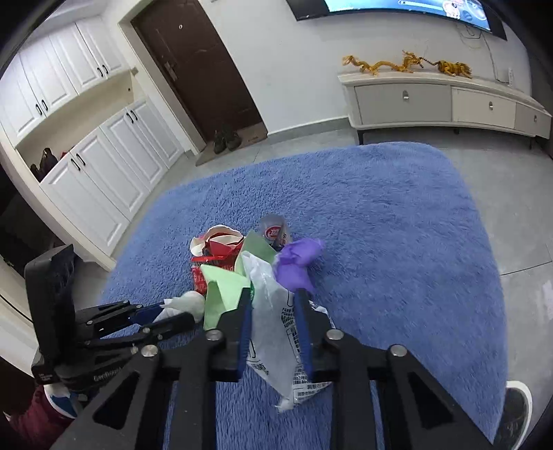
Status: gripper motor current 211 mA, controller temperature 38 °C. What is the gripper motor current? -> The gripper motor current is 211 mA.
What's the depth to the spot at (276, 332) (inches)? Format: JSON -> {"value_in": 4.4}
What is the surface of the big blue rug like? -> It is mostly plain blue with a soft, slightly fuzzy texture.
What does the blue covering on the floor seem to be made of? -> Soft carpet-like fabric
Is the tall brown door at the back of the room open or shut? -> The door is shut.
